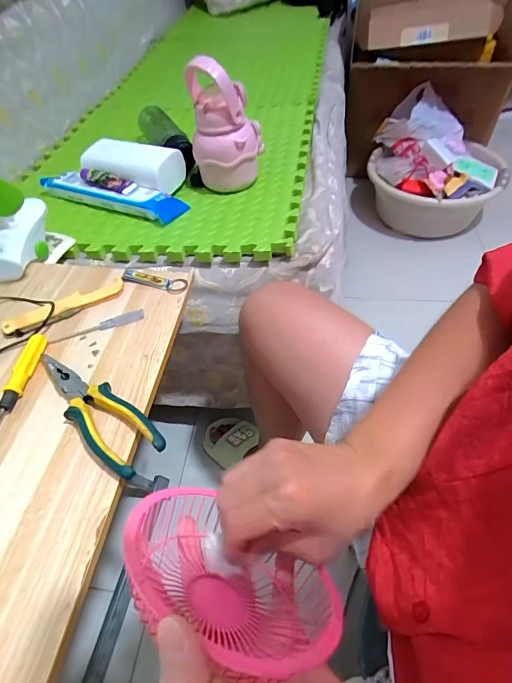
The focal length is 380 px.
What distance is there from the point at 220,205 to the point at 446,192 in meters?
0.81

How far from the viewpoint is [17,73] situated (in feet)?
2.83

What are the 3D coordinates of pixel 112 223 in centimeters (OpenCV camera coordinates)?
(-26.4, -21.6, 70.1)

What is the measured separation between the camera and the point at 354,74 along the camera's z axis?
1.15 meters

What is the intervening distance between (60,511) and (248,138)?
2.064 feet

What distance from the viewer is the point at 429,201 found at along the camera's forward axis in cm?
114.5

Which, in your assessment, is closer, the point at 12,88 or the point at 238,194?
the point at 238,194

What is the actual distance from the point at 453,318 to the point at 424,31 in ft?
4.23

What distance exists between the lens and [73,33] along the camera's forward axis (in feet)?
3.41

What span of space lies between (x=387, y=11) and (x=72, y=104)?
102.1 cm

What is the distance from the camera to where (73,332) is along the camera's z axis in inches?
19.03

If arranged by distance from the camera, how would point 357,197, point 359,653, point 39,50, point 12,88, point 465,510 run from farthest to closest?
point 357,197, point 39,50, point 12,88, point 359,653, point 465,510

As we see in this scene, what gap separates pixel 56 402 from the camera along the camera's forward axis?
41.8 centimetres

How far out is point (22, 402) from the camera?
0.41 meters

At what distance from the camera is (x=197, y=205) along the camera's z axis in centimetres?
71.2

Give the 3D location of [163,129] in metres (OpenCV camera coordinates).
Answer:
(-0.202, -0.465, 0.835)

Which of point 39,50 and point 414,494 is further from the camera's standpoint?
point 39,50

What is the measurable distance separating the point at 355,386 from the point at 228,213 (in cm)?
40.0

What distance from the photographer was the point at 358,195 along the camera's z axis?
4.558ft

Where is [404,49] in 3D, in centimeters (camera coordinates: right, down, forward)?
(48.0, -94.7, 123.9)

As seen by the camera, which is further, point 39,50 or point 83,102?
point 83,102

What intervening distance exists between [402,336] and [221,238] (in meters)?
0.75

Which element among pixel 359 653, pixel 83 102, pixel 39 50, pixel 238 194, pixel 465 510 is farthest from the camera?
pixel 83 102
